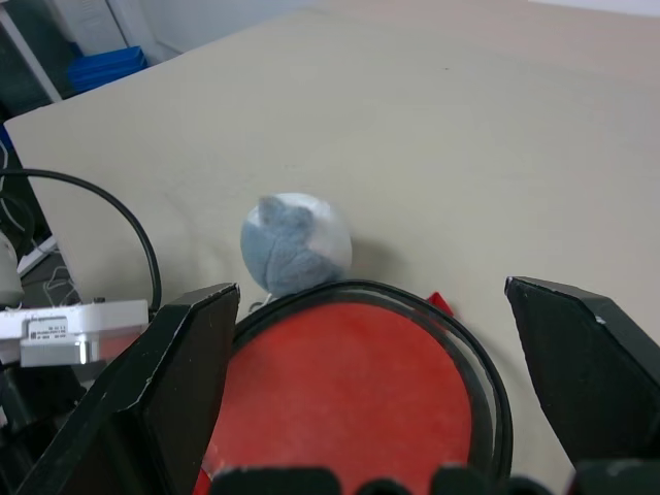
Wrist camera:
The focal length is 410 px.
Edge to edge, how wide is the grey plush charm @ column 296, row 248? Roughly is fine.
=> 72 millimetres.
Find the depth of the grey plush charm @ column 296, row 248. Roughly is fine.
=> 259 millimetres.
